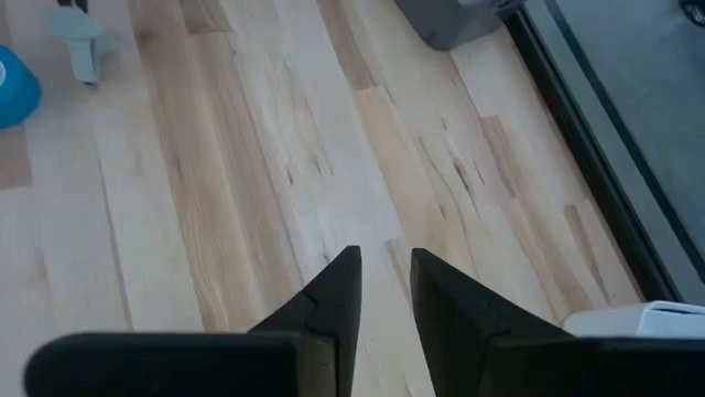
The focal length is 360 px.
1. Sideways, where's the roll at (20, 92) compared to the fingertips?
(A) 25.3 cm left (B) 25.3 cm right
(A)
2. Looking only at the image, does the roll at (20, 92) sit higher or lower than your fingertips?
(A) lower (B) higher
(B)
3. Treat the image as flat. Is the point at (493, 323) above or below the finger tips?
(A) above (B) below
(B)
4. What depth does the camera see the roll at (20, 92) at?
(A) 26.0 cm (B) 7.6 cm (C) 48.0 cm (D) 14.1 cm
(A)
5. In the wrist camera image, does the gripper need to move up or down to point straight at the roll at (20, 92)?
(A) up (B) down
(A)
